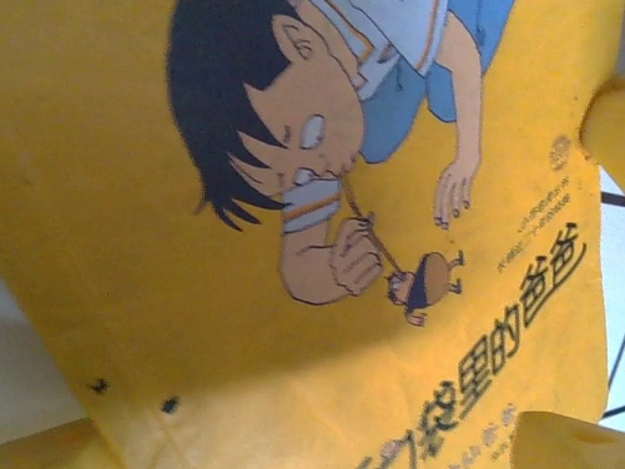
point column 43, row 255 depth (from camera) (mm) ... 74
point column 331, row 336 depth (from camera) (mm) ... 102
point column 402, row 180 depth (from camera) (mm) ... 104
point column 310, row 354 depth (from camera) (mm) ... 100
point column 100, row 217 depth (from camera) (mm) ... 76
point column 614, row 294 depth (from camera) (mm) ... 200
